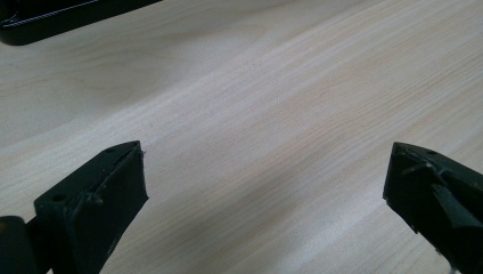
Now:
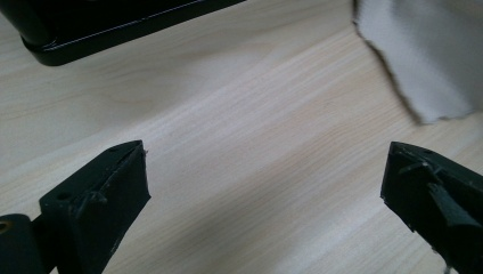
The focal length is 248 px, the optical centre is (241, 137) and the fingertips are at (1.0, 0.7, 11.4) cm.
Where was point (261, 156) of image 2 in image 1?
[250, 150]
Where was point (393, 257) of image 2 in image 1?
[389, 257]
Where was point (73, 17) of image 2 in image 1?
out of view
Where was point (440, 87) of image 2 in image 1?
[443, 76]
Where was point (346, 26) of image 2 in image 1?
[346, 8]
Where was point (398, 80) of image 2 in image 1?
[399, 68]
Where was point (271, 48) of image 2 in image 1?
[264, 30]
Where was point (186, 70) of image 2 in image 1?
[169, 53]
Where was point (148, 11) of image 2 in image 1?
out of view
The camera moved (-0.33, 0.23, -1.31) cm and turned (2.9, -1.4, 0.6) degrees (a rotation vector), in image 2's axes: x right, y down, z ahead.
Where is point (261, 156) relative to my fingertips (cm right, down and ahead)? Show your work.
In image 1: (250, 150)
Lens distortion: small
Corrected for the turn = (250, 150) rotated by (-2.9, 1.4, -0.6) degrees = (256, 163)
Parallax in y = 163 − 156 = 7 px, too small to triangulate
Depth ≈ 15.3 cm
Right of the camera = (x − centre x) × depth / focal length = (261 − 241) × 15.3 / 248 = 1.2 cm
Down from the camera = (y − centre y) × depth / focal length = (156 − 137) × 15.3 / 248 = 1.2 cm
Offset = (right, down, depth) − fingertips = (1.2, 1.2, 15.3) − (1.0, 0.7, 11.4) = (0.2, 0.5, 3.9) cm
Would the fingertips close on that exact spot? no
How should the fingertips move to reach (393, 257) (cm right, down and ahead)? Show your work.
In image 1: (389, 257)
Lens distortion: small
Corrected for the turn = (389, 257) rotated by (-2.9, 1.4, -0.6) degrees = (403, 273)
Parallax in y = 273 − 257 = 16 px
Pixels from centre = 273 − 137 = 136 px
Depth = (focal length × move down − pixels from centre × move ahead) / parallax = (248 × 0.23 − 136 × (-1.31)) / 16 = (57.04 − (-178.16)) / 16 = 235.2 / 16 = 14.7 cm
Right of the camera = (x − centre x) × depth / focal length = (393 − 241) × 14.7 / 248 = 9.0 cm
Down from the camera = (y − centre y) × depth / focal length = (257 − 137) × 14.7 / 248 = 7.1 cm
Offset = (right, down, depth) − fingertips = (9.0, 7.1, 14.7) − (1.0, 0.7, 11.4) = (8.0, 6.4, 3.3) cm
Would the fingertips close on that exact spot? no
